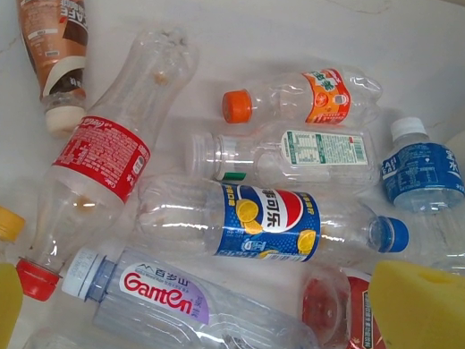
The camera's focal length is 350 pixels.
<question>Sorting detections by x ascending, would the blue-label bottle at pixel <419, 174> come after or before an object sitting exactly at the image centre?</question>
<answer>after</answer>
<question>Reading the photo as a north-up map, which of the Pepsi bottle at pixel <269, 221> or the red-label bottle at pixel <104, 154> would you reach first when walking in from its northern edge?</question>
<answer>the red-label bottle</answer>
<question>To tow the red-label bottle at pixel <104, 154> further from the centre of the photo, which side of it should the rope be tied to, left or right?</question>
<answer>left</answer>
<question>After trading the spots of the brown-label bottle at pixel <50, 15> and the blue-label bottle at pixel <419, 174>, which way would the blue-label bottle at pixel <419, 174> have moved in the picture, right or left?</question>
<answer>left</answer>
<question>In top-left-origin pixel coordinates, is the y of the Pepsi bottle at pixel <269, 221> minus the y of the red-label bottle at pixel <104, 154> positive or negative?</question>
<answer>positive</answer>
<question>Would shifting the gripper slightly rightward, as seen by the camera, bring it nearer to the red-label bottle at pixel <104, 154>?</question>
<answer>no</answer>
